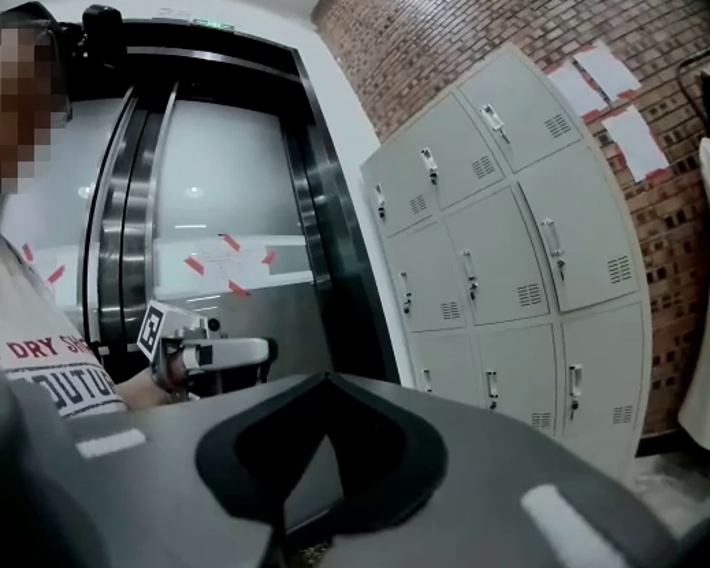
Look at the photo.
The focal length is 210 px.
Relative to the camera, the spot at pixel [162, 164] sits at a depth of 0.61 meters.
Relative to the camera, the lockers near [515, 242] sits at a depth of 0.58 meters.
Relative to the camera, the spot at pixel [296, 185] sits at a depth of 1.05 meters.
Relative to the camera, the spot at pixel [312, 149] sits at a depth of 1.03 meters.
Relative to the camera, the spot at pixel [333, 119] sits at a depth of 1.11 meters.
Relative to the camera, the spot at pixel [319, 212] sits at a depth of 1.05 meters.
